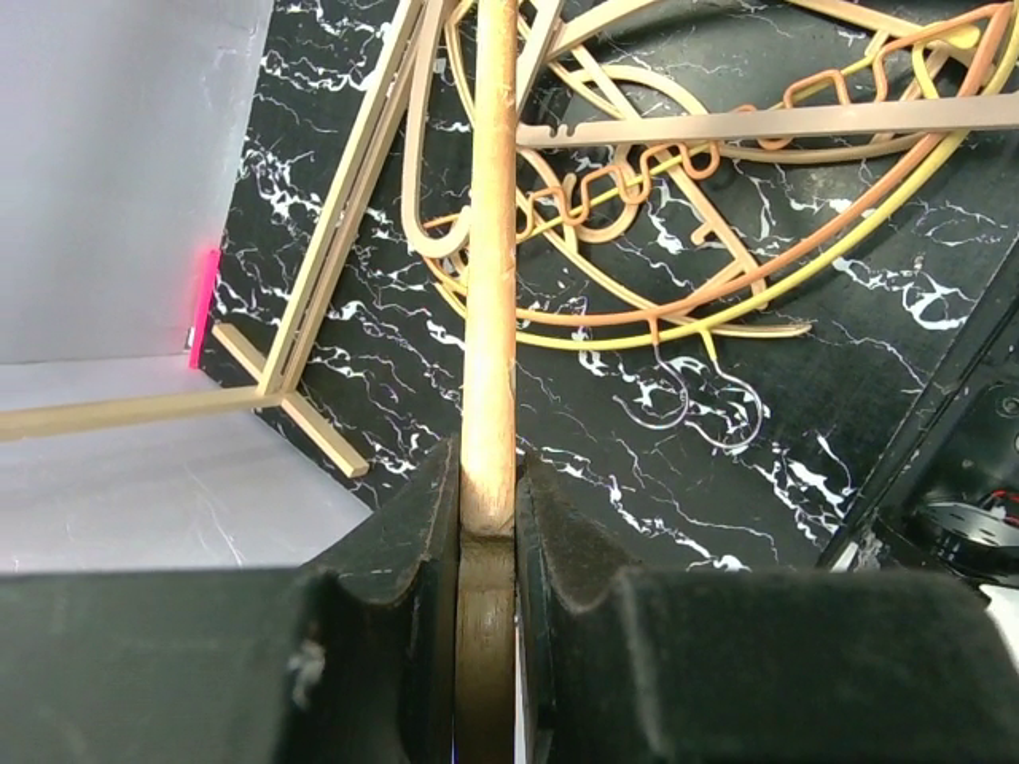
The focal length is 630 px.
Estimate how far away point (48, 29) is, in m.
0.555
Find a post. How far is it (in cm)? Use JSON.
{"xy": [483, 717], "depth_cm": 10.6}
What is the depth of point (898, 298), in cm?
37.5
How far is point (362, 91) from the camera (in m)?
0.601
